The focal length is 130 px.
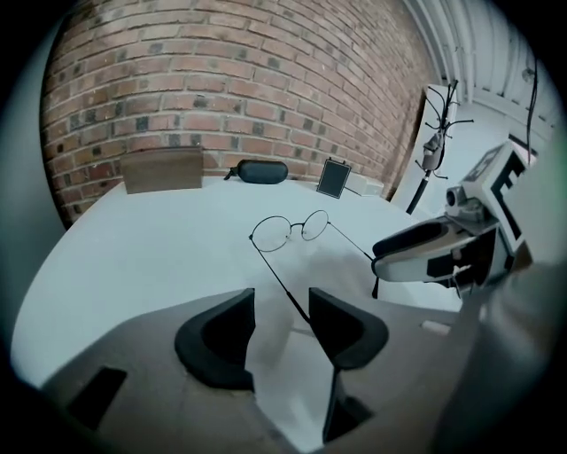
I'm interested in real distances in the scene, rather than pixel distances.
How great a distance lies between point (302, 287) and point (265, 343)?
0.235ft

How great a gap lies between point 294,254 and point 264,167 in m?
0.299

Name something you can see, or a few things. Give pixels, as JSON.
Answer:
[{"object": "glasses", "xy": [271, 234]}]

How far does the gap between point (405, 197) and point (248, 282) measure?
1413mm

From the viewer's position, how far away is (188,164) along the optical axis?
0.257m

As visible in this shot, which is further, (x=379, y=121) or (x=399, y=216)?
(x=379, y=121)

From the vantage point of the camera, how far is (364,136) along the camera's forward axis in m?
0.602

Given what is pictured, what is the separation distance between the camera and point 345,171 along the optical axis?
396 mm

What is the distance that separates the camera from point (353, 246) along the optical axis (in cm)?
23.4

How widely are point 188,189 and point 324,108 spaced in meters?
0.573

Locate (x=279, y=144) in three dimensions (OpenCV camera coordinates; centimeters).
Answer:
(-1.4, -29.5, 45.0)

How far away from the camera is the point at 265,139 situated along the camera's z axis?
419 mm

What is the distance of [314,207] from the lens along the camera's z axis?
13.57 inches

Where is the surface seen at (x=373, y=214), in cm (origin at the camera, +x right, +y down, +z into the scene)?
(31.2, -3.4, 41.3)

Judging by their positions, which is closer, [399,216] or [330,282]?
[330,282]

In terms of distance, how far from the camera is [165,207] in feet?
0.691

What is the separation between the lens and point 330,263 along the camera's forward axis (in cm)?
18.6

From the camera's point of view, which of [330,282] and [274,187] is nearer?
[330,282]
